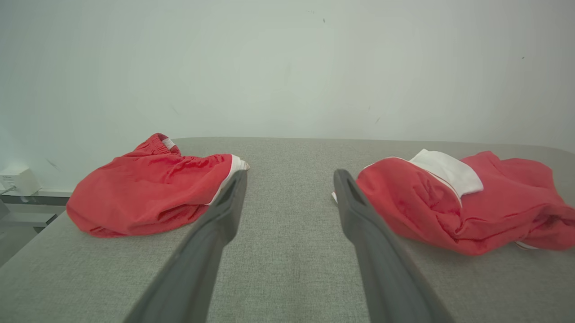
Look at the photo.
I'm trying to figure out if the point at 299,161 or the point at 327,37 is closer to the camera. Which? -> The point at 299,161
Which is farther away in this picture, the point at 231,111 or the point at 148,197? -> The point at 231,111
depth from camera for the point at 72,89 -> 59.1 cm
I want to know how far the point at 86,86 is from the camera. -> 58.8 cm
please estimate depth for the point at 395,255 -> 6.6 cm
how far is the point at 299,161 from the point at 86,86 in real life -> 67.4 cm
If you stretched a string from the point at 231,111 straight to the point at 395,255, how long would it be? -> 63.3 cm
